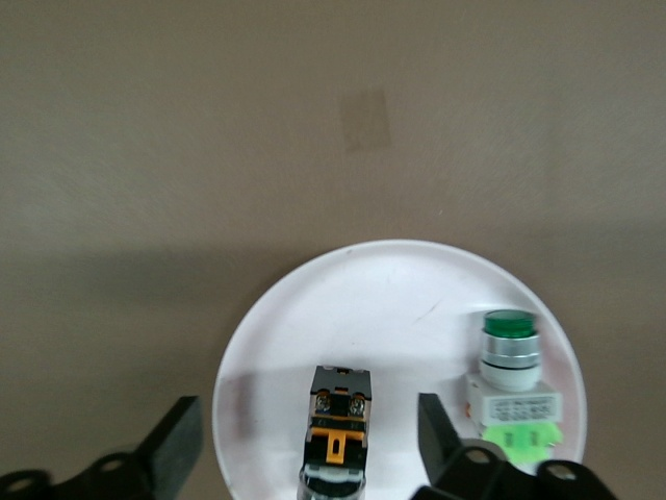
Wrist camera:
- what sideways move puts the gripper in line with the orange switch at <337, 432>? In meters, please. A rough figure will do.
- My estimate is 0.01 m right.
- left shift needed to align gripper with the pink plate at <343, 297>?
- Nope.
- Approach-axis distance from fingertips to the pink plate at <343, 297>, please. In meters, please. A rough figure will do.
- 0.05 m along the approach axis.
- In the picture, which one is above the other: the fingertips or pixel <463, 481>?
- In the picture, the fingertips are above pixel <463, 481>.
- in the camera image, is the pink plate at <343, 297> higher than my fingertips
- Yep.
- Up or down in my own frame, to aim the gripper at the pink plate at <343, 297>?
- You'd move up.
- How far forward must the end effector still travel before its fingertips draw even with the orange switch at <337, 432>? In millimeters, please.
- 15 mm more.
